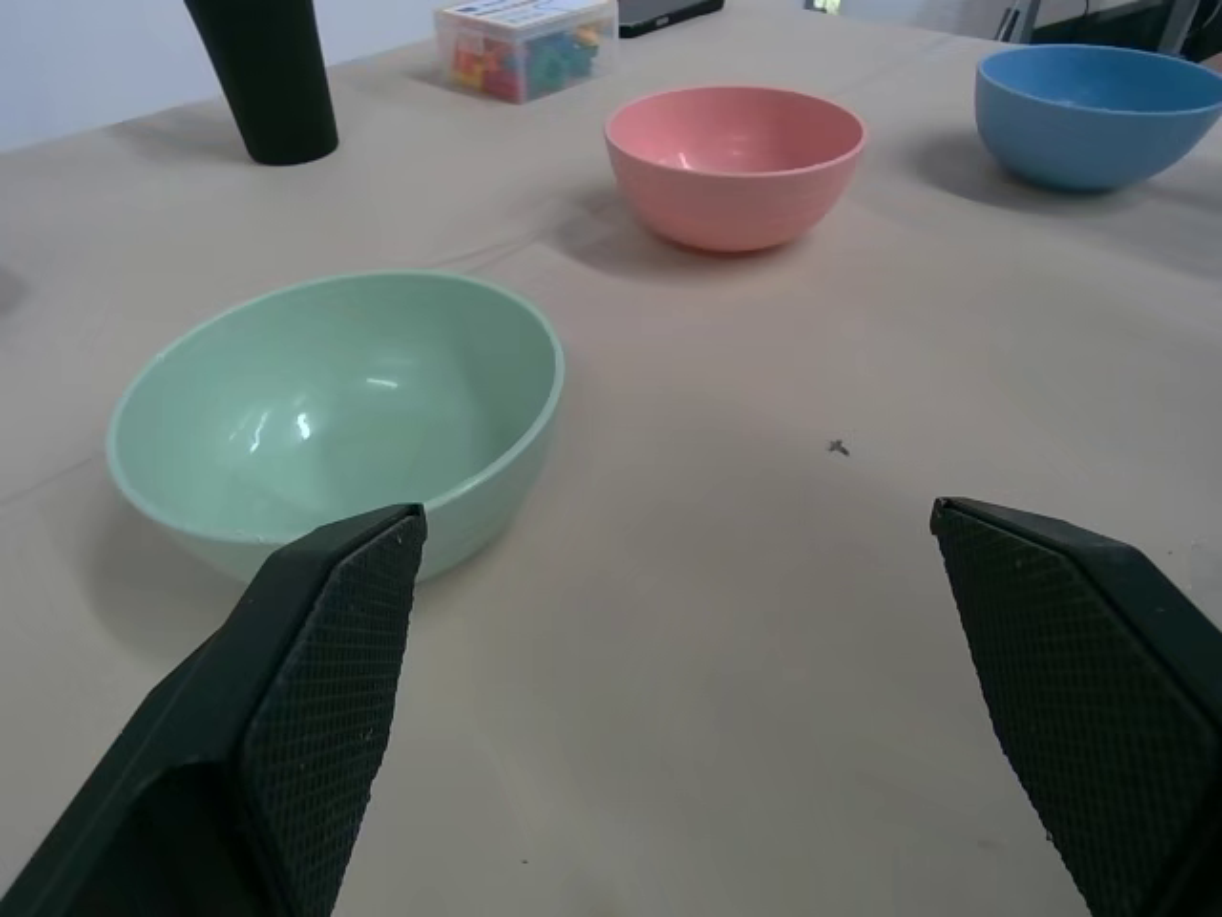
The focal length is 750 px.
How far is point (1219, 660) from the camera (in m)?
0.06
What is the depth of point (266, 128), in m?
0.52
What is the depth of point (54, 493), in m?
0.28
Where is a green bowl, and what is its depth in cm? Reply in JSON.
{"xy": [333, 400], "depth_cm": 30.3}
